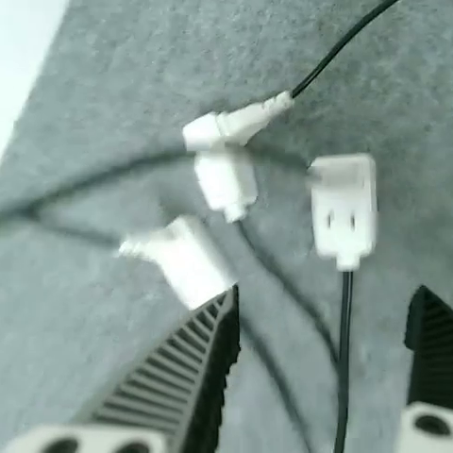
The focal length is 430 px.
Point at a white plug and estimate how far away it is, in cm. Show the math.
Position in the image: (343, 183)
Opposite edges: (341, 155), (347, 270)
Span in pixels = √((347 − 341)² + (270 − 155)²) = 115 px
Actual span ≈ 5.4 cm
Depth = focal length × actual span / span in pixels = 430 × 5.4 / 115 = 20.2 cm
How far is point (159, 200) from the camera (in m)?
0.26
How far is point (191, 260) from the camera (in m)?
0.23
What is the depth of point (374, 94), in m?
0.19
